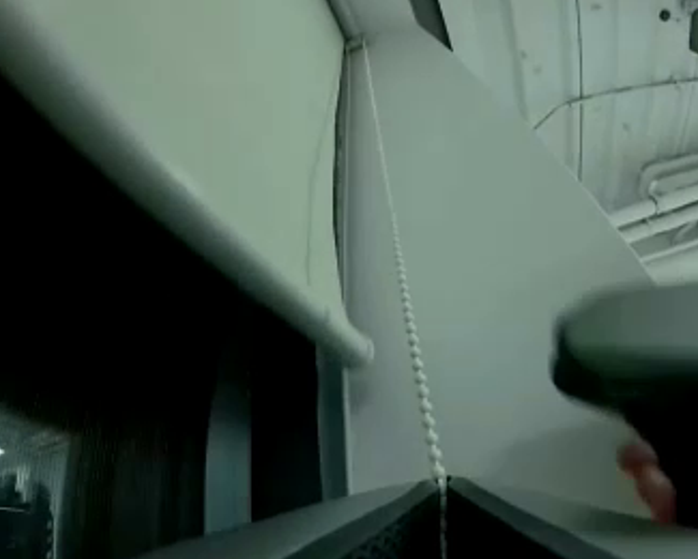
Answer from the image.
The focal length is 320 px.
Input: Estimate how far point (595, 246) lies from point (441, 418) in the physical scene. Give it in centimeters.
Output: 17.6
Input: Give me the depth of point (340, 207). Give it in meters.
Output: 0.381
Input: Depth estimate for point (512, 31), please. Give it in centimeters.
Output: 110.2
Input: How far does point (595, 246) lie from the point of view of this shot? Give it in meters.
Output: 0.201
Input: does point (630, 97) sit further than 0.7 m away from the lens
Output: Yep.
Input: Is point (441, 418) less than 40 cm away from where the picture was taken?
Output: Yep.
